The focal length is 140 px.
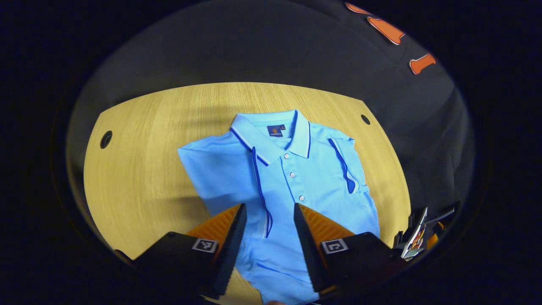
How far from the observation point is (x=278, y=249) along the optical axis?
0.549ft

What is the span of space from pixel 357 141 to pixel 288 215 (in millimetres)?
317

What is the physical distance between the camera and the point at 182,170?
188 mm

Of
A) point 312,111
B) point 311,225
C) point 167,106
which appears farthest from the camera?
point 312,111

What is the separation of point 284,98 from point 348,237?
35.5cm

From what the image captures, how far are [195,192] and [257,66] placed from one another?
0.345m

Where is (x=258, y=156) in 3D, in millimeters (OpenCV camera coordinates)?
(-20, 3, 229)

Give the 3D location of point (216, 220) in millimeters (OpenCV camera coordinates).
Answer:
(-50, 68, 106)

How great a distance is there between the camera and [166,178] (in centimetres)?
17.2

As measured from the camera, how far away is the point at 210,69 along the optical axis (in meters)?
0.239

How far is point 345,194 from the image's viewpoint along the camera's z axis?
0.250 m

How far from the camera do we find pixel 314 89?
0.408 metres

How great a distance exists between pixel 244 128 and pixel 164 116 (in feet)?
0.617

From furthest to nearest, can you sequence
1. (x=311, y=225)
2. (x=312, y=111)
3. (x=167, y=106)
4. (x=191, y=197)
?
(x=312, y=111)
(x=167, y=106)
(x=191, y=197)
(x=311, y=225)

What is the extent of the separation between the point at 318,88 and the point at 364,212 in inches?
18.11

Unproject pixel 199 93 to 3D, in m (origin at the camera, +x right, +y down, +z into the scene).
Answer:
(-0.173, -0.171, 0.265)

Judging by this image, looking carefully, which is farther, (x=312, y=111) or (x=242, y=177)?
(x=312, y=111)

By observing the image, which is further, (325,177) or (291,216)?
(325,177)

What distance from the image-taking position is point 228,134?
23.7 cm

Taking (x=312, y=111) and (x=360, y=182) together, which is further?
(x=312, y=111)

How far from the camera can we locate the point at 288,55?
0.814ft

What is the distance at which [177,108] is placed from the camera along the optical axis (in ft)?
0.760
